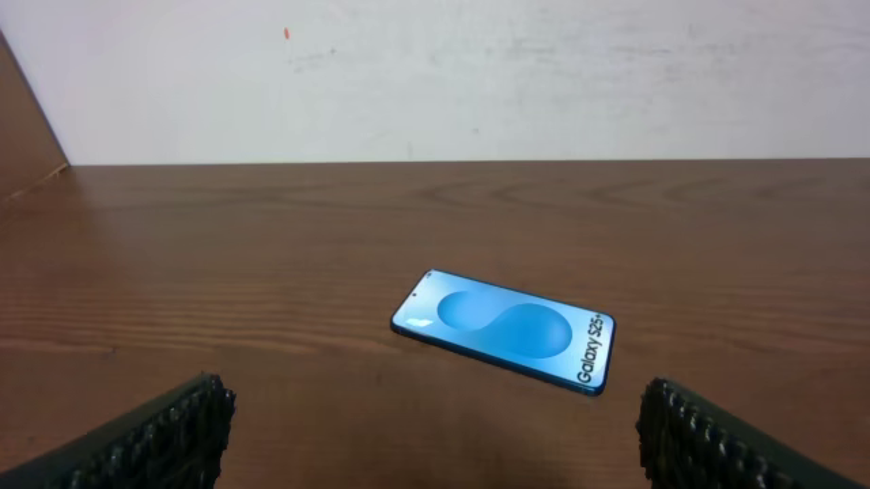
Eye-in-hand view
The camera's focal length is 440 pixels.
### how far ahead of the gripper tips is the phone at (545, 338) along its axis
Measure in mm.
around 184mm

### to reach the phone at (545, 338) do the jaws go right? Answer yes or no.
yes

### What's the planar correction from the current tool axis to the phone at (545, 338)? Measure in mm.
77mm right, then 127mm down

